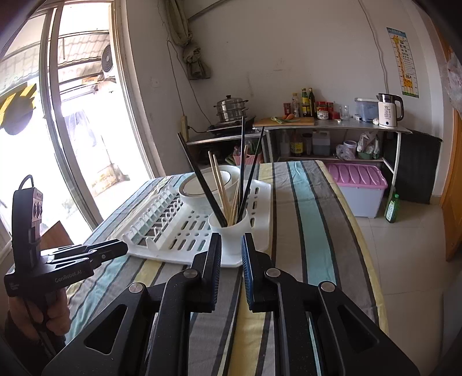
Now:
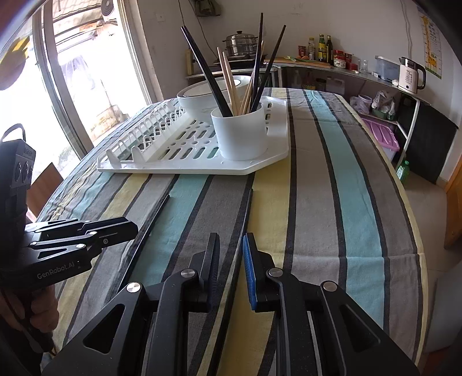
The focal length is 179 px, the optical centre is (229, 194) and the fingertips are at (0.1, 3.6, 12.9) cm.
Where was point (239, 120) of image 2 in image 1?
[230, 229]
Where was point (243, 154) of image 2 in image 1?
[235, 249]
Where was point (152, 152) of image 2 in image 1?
[162, 241]
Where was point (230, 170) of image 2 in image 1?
[226, 264]
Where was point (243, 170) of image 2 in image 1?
[235, 264]
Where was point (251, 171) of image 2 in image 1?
[241, 264]
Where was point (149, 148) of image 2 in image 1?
[160, 237]
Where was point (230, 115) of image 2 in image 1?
[223, 223]
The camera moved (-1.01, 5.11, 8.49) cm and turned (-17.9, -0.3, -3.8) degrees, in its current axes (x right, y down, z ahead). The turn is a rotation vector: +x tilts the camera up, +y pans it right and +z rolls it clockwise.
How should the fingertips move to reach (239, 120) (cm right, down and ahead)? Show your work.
In image 1: (230, 229)
Lens distortion: too large to triangulate
Depth ≈ 18.5 cm
Right of the camera ≈ 1.1 cm
Down from the camera ≈ -8.2 cm
Offset = (right, down, depth) - fingertips = (1.1, -8.2, 18.5) - (0.1, 3.6, 12.9) = (1.0, -11.8, 5.6) cm
Between the fingers? no
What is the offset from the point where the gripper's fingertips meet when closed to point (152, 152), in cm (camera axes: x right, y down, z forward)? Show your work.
In image 1: (162, 241)
Lens distortion: too large to triangulate
Depth ≈ 28.6 cm
Right of the camera ≈ -13.6 cm
Down from the camera ≈ -7.3 cm
Offset = (right, down, depth) - fingertips = (-13.6, -7.3, 28.6) - (0.1, 3.6, 12.9) = (-13.7, -10.9, 15.7) cm
Between the fingers? no
